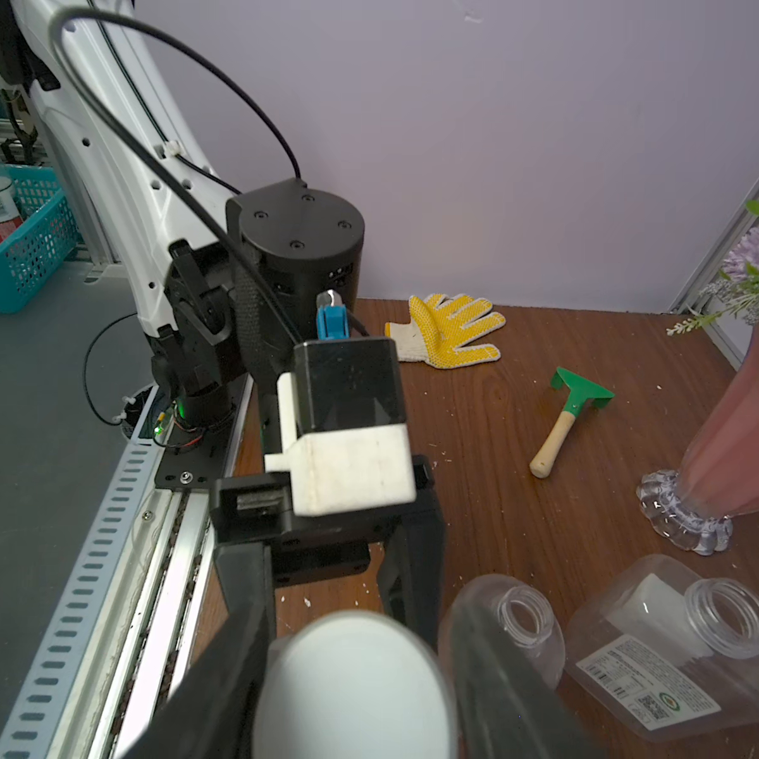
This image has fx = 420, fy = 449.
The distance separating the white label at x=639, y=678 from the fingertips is 34 cm.
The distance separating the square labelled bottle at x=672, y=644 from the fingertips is 30 cm.
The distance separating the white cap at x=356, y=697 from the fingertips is 2 cm.
